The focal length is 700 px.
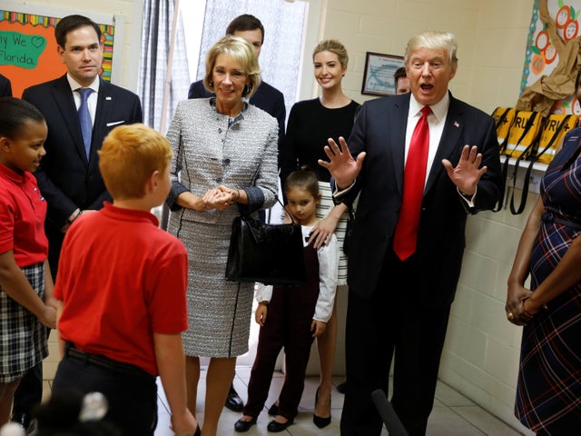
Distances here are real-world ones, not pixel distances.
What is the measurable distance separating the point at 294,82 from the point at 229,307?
6.39 feet

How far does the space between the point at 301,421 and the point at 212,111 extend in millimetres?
1654

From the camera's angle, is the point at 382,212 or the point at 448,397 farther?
the point at 448,397

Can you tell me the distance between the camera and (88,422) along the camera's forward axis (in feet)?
3.28

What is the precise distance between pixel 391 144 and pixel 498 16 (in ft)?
6.02

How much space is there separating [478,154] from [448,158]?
225mm

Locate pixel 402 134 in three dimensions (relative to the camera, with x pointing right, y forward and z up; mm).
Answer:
(434, 2699, 322)

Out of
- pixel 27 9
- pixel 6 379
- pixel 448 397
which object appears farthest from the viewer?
pixel 448 397

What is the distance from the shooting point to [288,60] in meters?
4.31

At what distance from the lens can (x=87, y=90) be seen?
3.03 m

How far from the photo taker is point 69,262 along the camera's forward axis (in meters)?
1.84

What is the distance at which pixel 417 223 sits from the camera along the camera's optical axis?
106 inches

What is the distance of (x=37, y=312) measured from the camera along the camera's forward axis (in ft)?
7.88

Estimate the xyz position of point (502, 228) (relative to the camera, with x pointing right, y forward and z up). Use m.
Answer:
(1.17, 3.85, -0.06)

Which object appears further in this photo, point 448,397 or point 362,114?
point 448,397

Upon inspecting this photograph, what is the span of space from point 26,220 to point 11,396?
0.67 metres

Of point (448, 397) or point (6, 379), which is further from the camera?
point (448, 397)

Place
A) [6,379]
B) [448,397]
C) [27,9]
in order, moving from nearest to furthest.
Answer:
[6,379]
[27,9]
[448,397]

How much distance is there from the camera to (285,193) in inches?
135

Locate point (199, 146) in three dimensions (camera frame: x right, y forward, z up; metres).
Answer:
(-0.36, 2.79, 0.28)

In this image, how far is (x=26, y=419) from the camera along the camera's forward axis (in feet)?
9.86

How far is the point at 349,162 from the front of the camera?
2639 mm

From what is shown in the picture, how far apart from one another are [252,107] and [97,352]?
142 cm
